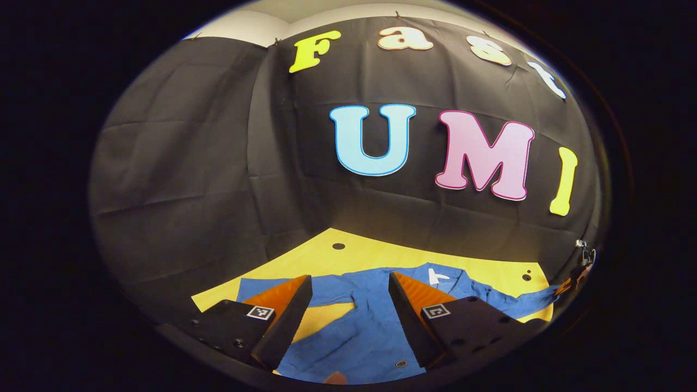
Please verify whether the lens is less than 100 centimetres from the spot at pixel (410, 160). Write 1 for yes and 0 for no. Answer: 1
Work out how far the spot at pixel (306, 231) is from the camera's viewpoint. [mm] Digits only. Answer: 978
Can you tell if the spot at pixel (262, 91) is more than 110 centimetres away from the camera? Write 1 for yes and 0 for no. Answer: 0
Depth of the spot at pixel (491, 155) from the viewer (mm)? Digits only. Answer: 414
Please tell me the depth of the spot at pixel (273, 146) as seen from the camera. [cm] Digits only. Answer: 78.9
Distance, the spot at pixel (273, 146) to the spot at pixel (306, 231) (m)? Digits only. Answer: 0.564
